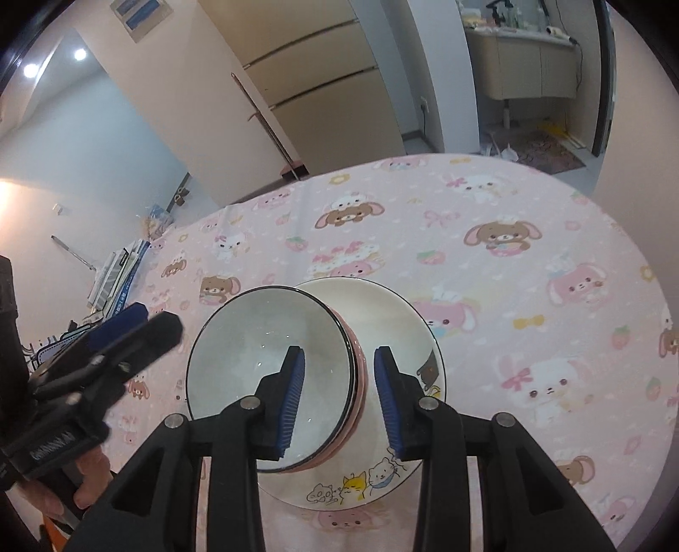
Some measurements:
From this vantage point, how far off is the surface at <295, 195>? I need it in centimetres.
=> Depth: 39.6cm.
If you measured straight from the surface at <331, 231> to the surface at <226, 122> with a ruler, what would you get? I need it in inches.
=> Looks like 56.6in.
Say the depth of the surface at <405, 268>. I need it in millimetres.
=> 260mm, roughly.
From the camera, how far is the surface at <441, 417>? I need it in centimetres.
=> I'd estimate 6.7cm.
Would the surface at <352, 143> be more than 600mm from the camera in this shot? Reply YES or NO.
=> YES
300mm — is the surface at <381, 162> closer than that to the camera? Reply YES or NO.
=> NO
